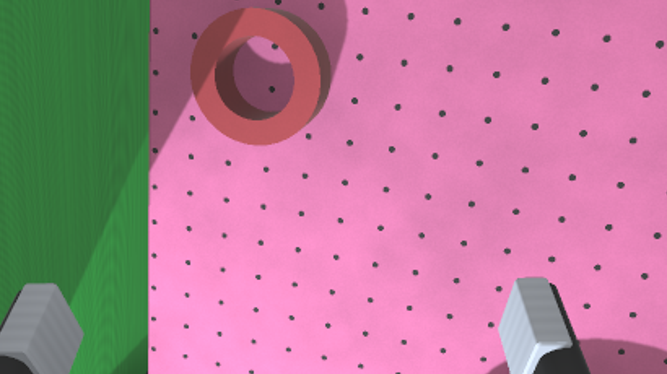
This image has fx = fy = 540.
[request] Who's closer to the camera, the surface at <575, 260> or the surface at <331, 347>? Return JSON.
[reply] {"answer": "surface at <575, 260>"}
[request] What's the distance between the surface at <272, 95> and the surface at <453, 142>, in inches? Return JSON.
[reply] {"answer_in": 3.0}
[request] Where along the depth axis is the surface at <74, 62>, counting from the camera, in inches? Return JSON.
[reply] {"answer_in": 17.1}
